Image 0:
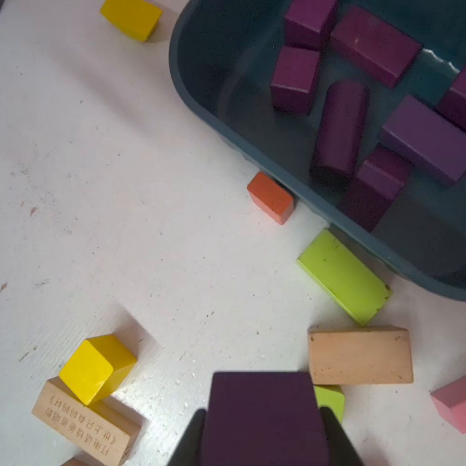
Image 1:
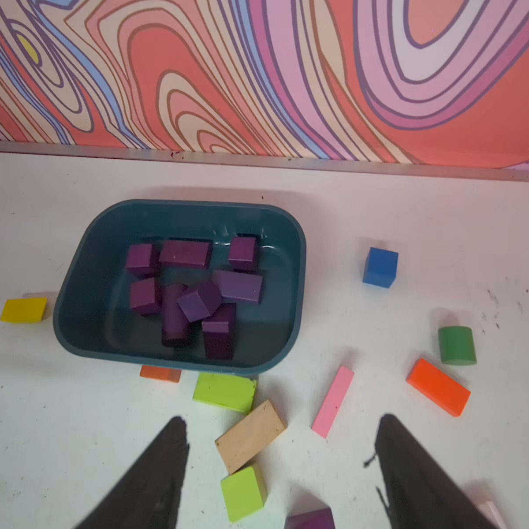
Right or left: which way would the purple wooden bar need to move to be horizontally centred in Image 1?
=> right
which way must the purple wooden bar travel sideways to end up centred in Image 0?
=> left
